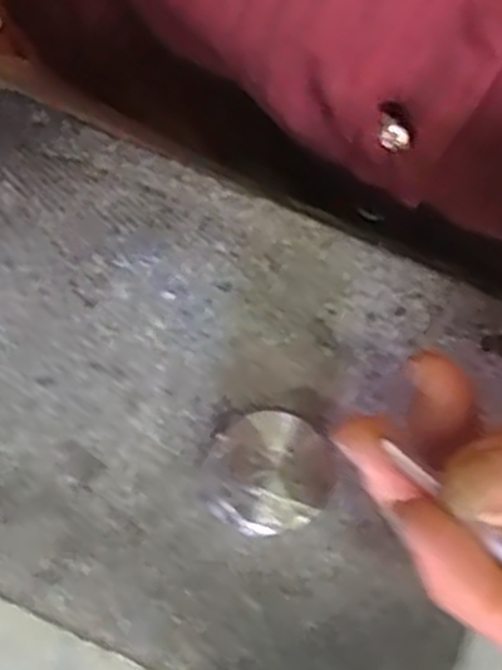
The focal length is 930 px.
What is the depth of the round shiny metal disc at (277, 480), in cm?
26.8
